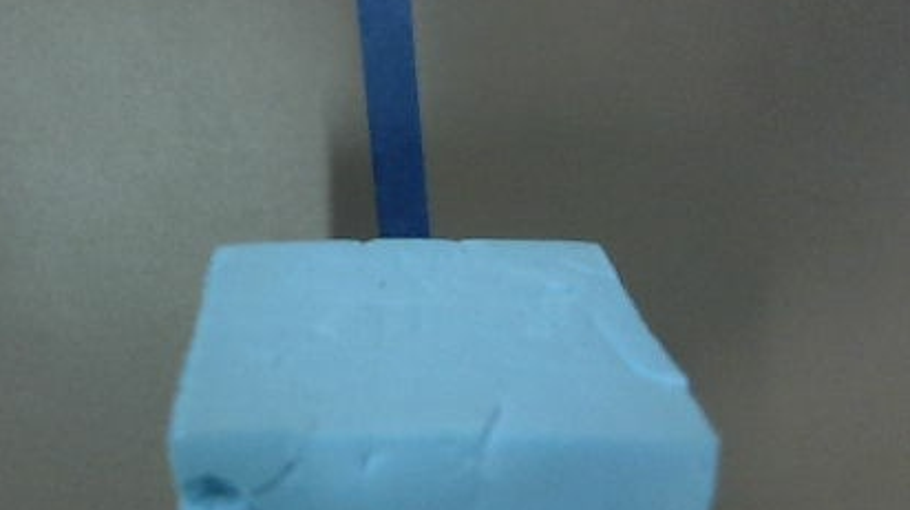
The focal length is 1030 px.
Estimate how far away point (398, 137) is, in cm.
19.5
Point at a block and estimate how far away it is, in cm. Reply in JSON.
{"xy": [445, 453], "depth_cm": 10.9}
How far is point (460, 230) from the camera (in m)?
0.199
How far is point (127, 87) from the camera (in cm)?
19.7
